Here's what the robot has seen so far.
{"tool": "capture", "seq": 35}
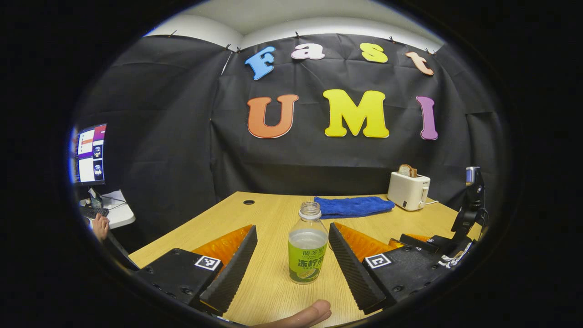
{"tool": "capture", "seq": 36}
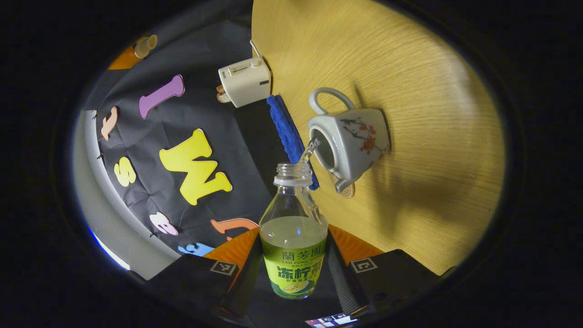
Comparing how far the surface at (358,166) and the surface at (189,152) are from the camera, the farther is the surface at (189,152).
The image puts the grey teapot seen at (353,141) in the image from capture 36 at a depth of 3.6 inches.
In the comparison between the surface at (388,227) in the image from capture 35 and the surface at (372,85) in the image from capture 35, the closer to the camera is the surface at (388,227) in the image from capture 35.
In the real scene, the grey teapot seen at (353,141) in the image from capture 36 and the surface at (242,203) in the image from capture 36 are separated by 26.2 inches, point to point.
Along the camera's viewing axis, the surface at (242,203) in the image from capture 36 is 25.7 inches out.
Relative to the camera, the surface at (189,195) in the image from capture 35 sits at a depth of 25.5 inches.
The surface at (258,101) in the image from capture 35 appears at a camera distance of 29.9 inches.
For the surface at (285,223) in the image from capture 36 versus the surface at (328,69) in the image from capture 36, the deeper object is the surface at (328,69) in the image from capture 36.
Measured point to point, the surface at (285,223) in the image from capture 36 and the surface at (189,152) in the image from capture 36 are 26.1 inches apart.
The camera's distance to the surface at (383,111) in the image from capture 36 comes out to 4.1 inches.
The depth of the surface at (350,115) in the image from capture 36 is 3.5 inches.
